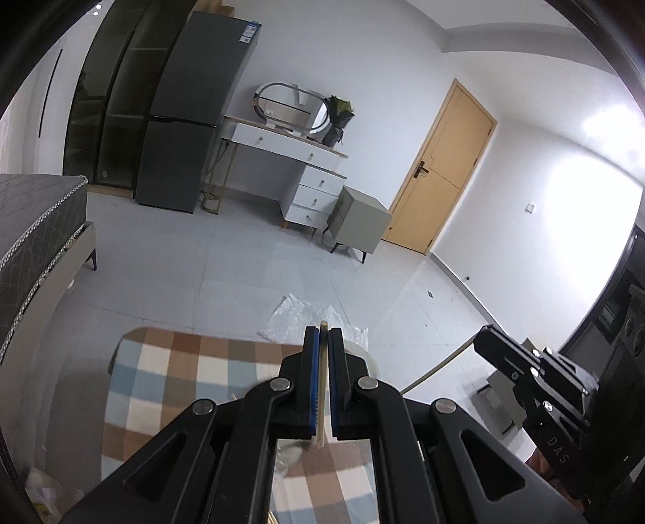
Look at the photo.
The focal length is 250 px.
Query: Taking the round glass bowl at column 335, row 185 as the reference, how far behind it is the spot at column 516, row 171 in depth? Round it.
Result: not in the image
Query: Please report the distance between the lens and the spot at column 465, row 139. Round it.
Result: roughly 2.2m
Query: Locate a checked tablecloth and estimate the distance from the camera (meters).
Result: column 190, row 375, 0.4m
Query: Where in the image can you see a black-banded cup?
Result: no black-banded cup in this image
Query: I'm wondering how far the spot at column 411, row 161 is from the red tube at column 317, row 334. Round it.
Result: can't see any red tube
